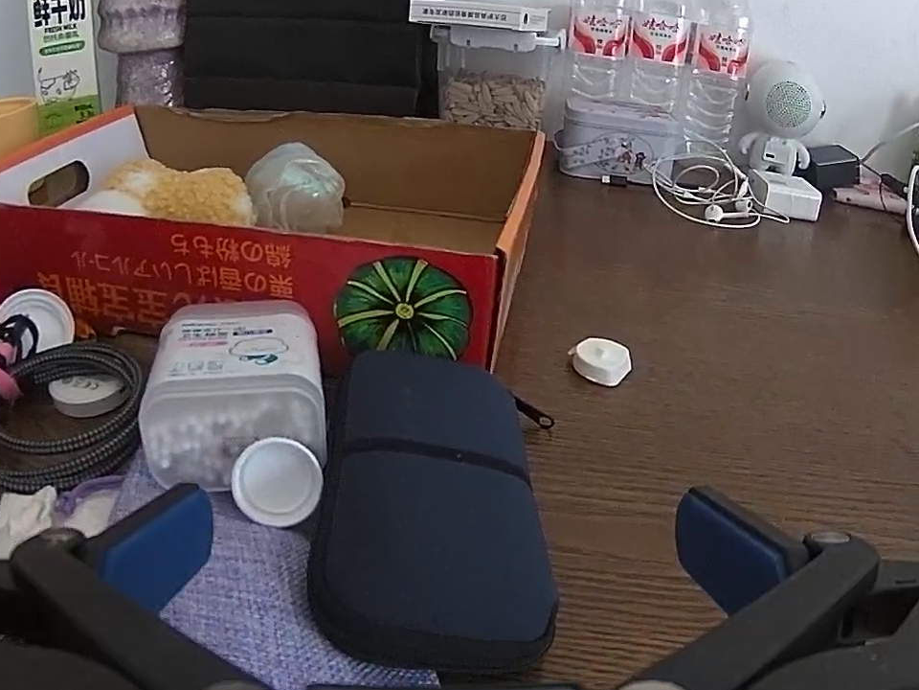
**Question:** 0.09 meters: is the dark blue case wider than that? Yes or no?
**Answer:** no

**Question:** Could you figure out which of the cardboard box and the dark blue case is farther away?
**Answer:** the cardboard box

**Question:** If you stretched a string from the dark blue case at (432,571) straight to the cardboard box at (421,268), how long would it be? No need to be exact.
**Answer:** 0.13 meters

